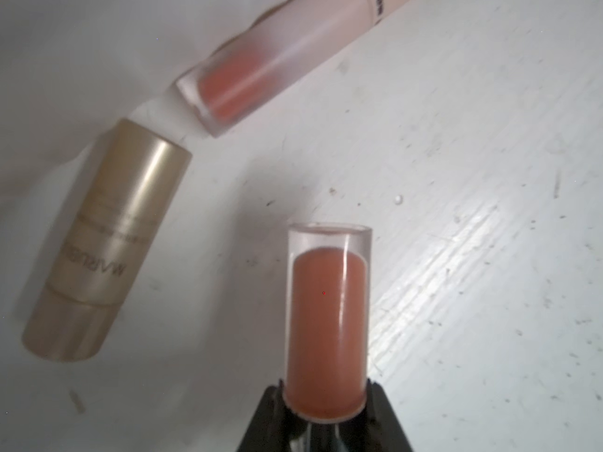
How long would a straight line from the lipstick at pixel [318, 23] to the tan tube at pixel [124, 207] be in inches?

About 3.0 inches apart.

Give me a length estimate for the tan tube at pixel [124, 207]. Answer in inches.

2.5 inches or so.

